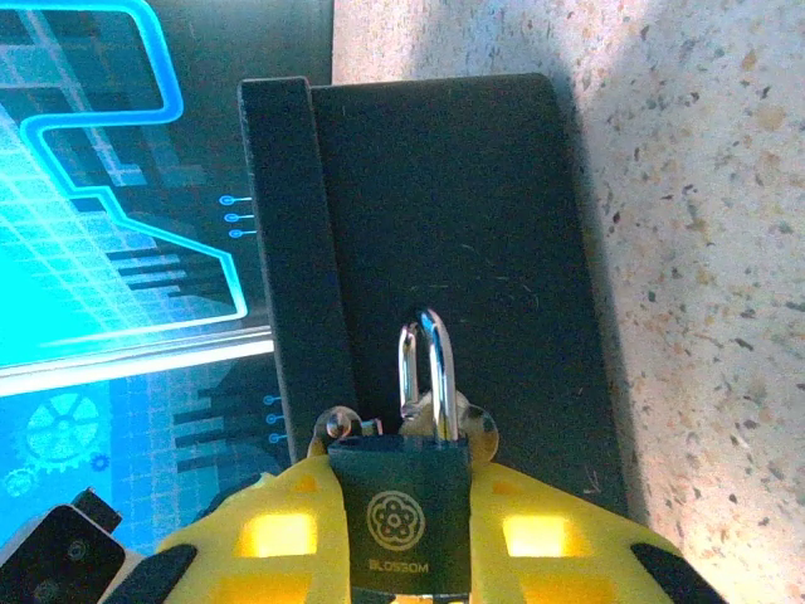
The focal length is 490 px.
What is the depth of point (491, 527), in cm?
6.9
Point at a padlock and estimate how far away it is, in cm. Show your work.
Position in the image: (404, 483)
Opposite edges: (333, 472), (468, 449)
Apparent size = √((468 − 333)² + (472 − 449)²) = 137 px
True size ≈ 2.4 cm
Depth = focal length × true size / apparent size = 490 × 2.4 / 137 = 8.6 cm
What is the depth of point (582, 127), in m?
0.121
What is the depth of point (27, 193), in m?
0.518
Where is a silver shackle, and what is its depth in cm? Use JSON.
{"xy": [425, 321], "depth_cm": 9.6}
